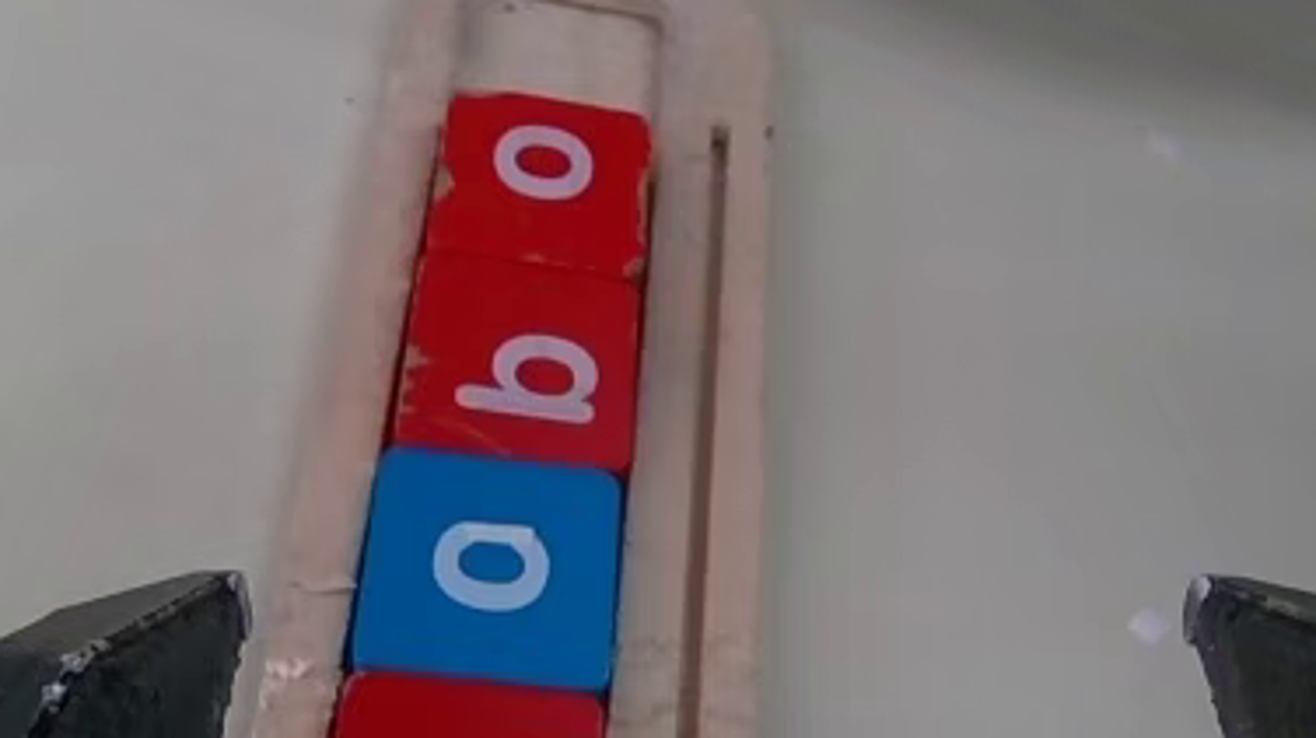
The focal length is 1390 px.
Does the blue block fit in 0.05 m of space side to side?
Yes.

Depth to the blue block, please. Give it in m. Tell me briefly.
0.164 m.

